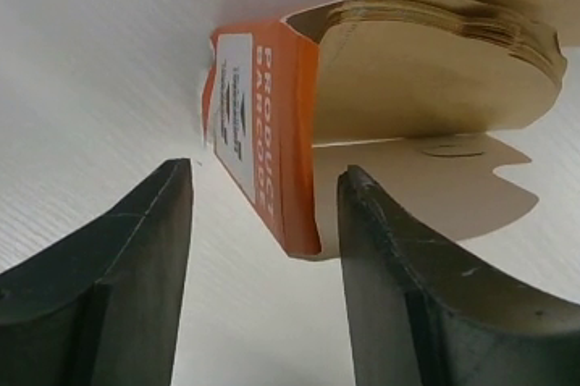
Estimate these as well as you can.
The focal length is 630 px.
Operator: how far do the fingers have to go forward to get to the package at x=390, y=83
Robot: 2.4 in
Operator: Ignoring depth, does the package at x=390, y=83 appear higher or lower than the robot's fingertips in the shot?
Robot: Higher
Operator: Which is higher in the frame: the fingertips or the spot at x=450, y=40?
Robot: The spot at x=450, y=40
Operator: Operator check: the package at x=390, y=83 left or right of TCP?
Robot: Right
